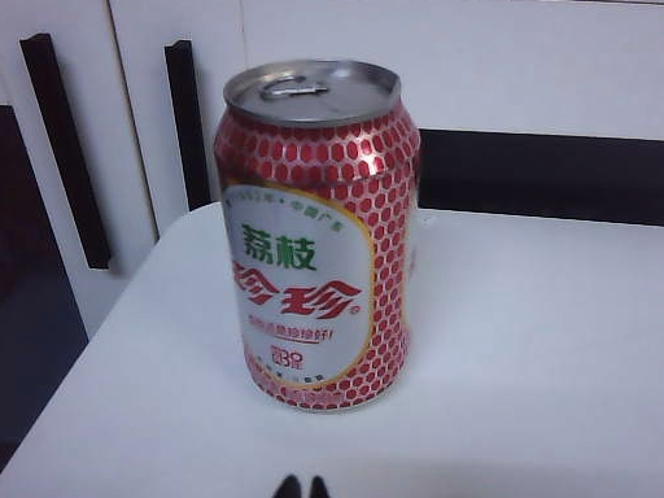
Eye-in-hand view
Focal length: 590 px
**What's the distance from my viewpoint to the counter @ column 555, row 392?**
24.2 cm

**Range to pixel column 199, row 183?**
36.5 cm

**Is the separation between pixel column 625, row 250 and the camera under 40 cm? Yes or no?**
Yes

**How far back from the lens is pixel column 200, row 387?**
24.2 cm

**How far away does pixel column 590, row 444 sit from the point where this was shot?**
22.1 cm

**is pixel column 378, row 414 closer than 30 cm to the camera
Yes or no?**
Yes

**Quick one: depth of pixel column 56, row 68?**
33.5 cm

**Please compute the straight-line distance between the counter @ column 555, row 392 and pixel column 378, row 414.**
7.6 cm

